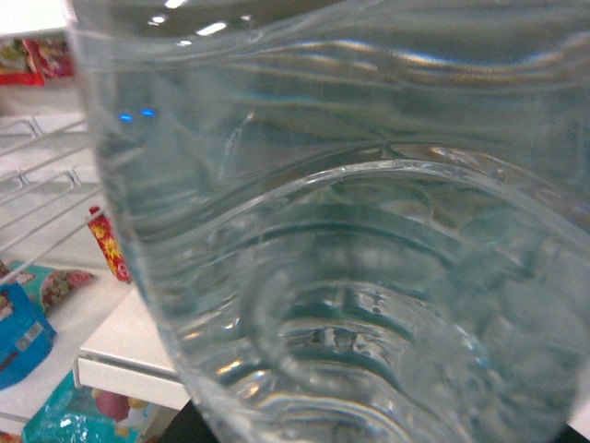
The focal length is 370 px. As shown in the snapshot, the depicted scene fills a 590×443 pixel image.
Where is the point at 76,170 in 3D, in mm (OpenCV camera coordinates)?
(-405, -103, 650)

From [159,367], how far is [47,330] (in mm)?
506

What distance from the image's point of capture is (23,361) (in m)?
0.635

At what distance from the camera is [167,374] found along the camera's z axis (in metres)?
0.329

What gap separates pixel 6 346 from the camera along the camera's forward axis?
24.05 inches

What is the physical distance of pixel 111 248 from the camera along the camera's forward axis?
2.477 ft

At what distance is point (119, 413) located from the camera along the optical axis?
0.510 meters

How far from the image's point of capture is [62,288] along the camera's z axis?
0.755 metres

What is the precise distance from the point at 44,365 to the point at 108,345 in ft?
1.346

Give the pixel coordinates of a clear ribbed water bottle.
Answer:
[369,277]

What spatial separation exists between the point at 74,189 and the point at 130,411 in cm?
43.5

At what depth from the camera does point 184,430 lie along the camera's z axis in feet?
0.248

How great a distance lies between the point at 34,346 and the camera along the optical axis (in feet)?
2.147

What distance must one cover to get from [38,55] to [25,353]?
492 mm

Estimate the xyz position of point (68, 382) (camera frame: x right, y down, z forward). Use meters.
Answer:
(-0.378, 0.247, 0.585)
